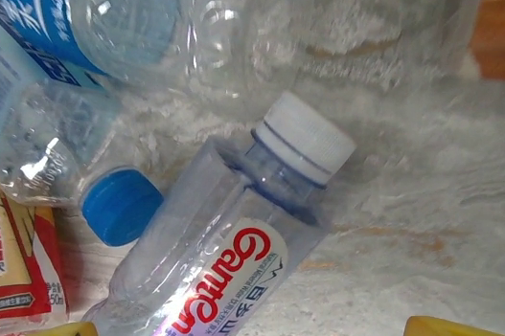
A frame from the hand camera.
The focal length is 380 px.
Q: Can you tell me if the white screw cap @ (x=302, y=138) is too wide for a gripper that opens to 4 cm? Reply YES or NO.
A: NO
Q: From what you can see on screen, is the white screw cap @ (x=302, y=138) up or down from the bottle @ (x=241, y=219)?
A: up
